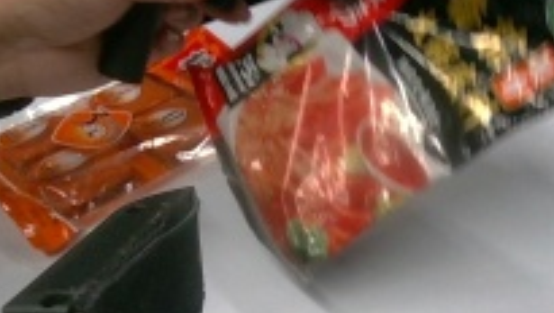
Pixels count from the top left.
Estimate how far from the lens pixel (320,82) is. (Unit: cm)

31.7 cm.

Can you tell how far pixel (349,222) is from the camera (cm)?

29.0 cm.

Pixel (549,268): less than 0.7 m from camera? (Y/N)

Y.

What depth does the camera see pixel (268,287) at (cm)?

33.7 cm.

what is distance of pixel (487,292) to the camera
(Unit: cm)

30.5 cm.

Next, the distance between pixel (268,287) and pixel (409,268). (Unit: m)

0.081 m.

